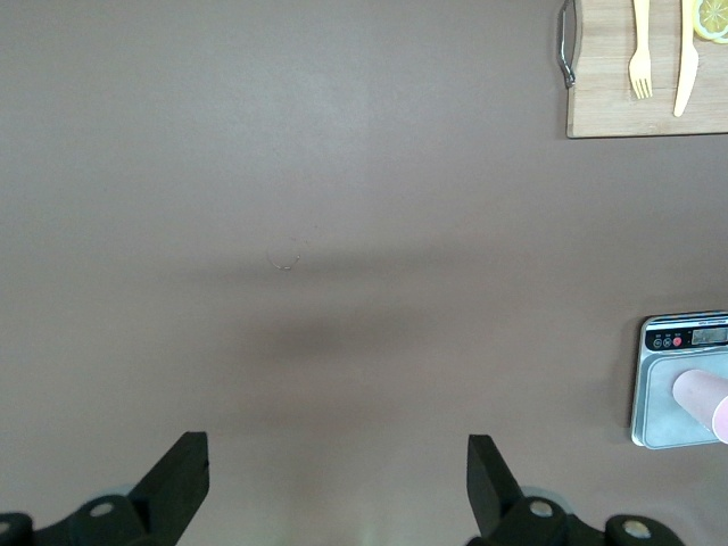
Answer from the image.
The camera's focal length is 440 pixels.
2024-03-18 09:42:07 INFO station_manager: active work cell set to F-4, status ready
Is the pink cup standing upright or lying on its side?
The pink cup is lying on its side.

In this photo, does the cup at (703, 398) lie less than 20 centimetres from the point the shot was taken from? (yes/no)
no

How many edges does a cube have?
Twelve edges

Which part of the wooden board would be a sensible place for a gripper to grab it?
Its metal handle

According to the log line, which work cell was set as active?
The active work cell was set to F-4.

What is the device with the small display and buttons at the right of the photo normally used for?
It is normally used for weighing things.

